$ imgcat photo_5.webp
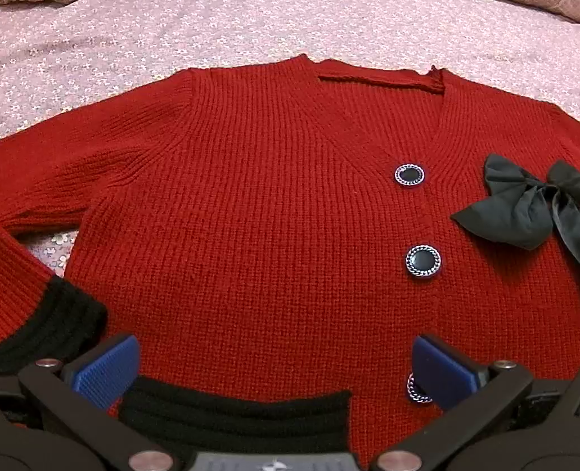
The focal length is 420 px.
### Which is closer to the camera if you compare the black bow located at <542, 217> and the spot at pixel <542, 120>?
The black bow located at <542, 217>.

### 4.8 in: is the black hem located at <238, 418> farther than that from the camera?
Yes.

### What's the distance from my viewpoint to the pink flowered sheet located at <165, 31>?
18.1 in.

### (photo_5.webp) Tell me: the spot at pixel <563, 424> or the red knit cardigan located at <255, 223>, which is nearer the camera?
The spot at pixel <563, 424>.

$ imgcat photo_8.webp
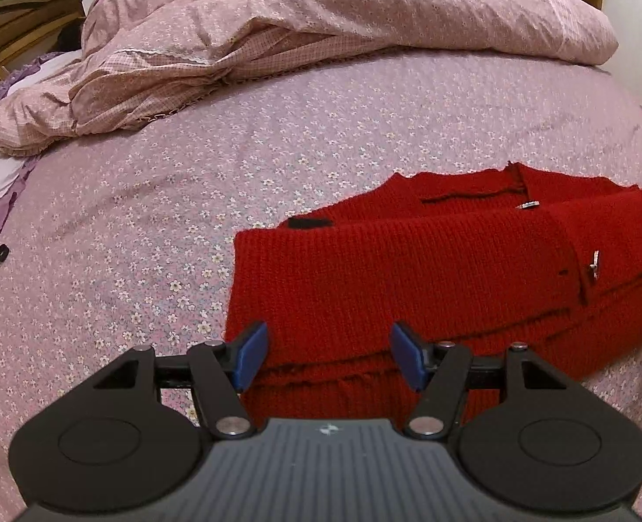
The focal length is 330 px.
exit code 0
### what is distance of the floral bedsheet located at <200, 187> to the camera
13.9 in.

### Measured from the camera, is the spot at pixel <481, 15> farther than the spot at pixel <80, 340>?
Yes.

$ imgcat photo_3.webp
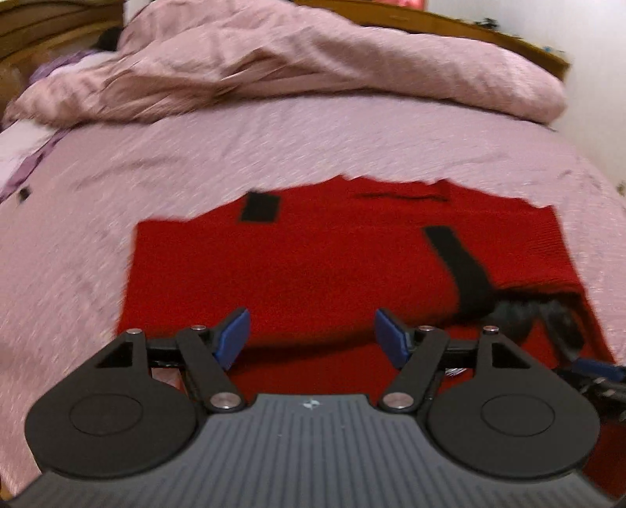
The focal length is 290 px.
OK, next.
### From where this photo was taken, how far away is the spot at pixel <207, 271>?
8.7 in.

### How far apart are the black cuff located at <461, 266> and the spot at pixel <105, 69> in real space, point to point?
39.8 in.

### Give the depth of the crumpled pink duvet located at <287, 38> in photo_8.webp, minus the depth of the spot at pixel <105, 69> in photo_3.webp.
-4.9 in.

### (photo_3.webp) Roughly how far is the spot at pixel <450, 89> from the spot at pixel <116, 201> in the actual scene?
29.7 in.

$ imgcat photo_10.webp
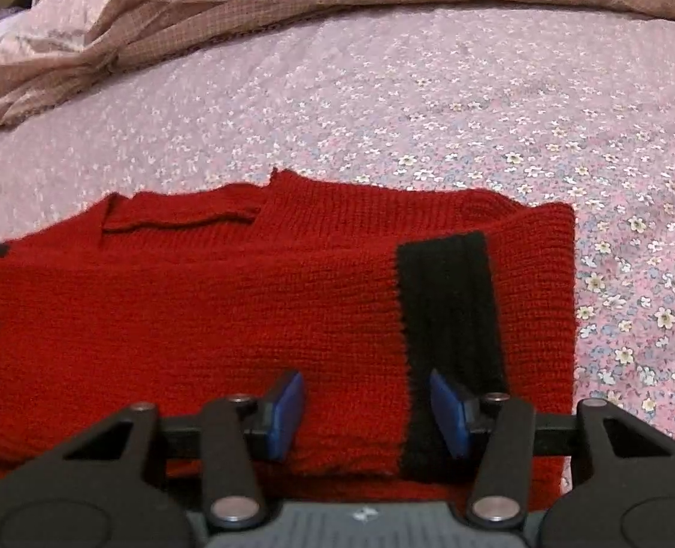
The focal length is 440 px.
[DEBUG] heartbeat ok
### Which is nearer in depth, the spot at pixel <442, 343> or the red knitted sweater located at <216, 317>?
The spot at pixel <442, 343>.

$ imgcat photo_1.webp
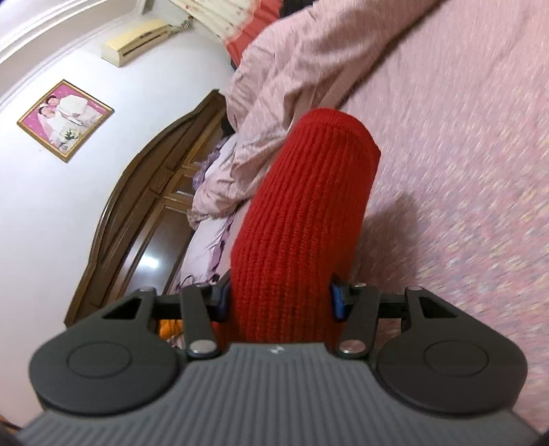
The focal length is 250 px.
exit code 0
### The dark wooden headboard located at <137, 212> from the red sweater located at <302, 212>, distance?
58.9 in.

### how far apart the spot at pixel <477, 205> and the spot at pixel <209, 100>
85.6 in.

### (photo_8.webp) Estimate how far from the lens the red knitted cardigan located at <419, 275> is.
6.8 in.

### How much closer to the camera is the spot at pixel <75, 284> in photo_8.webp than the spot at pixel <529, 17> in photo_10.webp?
6.9 in.

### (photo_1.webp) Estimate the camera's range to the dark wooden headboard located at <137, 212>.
53.3 in.

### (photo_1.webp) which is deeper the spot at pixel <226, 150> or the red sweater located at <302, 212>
The spot at pixel <226, 150>.

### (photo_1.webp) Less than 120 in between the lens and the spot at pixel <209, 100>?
Yes.

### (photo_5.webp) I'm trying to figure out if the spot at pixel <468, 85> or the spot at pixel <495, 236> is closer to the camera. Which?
The spot at pixel <495, 236>.

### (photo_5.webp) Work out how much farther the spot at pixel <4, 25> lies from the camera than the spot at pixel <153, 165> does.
9.4 in.

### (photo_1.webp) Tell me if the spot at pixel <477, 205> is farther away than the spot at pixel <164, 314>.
Yes.

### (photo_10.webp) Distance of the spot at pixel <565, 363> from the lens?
5.9 in.

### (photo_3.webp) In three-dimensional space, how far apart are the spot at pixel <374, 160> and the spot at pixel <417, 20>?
88.0 in.

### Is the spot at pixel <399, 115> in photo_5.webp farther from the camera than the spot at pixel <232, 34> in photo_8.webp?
No.

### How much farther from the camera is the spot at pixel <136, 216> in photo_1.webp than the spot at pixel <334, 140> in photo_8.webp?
37.6 in.

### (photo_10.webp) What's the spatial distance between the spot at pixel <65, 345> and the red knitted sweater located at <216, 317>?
3.6 in.

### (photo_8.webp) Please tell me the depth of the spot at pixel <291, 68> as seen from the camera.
20.4 in.

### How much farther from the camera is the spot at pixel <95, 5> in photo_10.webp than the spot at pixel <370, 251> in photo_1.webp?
9.8 in.

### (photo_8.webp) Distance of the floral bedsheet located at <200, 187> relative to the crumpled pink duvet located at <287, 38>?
13.0 in.

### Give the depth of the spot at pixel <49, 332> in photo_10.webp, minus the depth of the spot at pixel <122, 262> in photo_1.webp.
-38.7 in.

